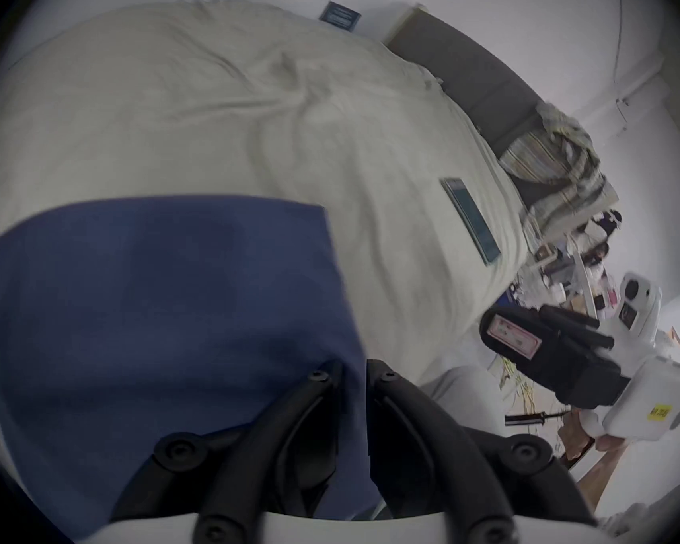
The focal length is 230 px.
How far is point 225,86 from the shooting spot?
17.0 centimetres

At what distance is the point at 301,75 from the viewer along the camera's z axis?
22.5 centimetres

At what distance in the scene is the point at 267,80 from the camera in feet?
0.660

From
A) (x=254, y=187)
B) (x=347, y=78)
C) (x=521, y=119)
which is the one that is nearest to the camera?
(x=254, y=187)

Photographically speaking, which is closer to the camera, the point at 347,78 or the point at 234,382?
the point at 234,382

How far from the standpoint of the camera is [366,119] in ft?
0.902

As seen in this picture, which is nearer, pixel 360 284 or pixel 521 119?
pixel 360 284

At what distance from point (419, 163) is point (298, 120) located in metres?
0.198

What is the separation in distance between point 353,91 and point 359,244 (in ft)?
0.928

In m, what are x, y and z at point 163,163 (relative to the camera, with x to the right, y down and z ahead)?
(-0.135, -0.079, 0.125)

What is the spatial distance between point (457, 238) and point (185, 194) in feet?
1.033

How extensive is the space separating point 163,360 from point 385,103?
46.2 centimetres

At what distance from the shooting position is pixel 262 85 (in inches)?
7.68

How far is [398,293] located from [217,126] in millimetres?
223

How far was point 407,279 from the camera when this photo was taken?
0.206 metres

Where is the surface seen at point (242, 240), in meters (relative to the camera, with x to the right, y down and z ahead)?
(-0.064, -0.020, 0.140)

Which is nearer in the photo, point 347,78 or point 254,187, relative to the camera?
point 254,187

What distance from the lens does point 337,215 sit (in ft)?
0.625

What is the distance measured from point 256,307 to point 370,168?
194mm

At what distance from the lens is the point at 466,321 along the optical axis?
0.796ft

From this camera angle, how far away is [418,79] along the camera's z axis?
55.1cm

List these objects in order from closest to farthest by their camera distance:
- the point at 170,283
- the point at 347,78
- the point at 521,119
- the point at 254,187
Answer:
the point at 170,283 < the point at 254,187 < the point at 347,78 < the point at 521,119

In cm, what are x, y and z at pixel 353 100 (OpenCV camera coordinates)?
(1.7, -25.6, 27.4)
